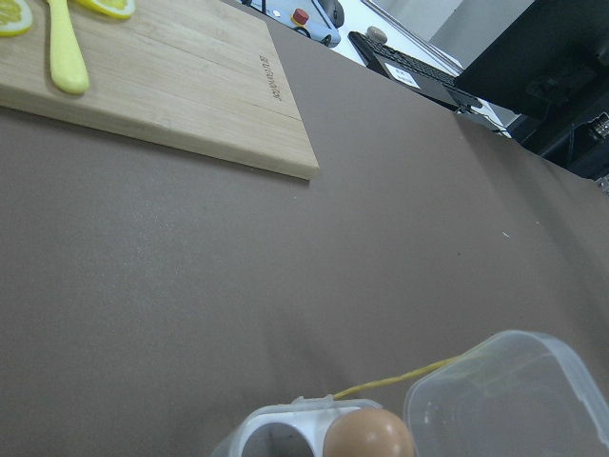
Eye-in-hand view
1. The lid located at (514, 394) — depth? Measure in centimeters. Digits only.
20.6
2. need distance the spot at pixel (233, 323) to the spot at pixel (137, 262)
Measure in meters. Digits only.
0.067
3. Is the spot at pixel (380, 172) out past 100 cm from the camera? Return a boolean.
False
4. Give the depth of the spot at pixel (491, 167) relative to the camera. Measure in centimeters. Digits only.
72.0
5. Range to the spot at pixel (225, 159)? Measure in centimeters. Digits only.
35.7
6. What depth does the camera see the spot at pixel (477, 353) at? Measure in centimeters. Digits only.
21.7
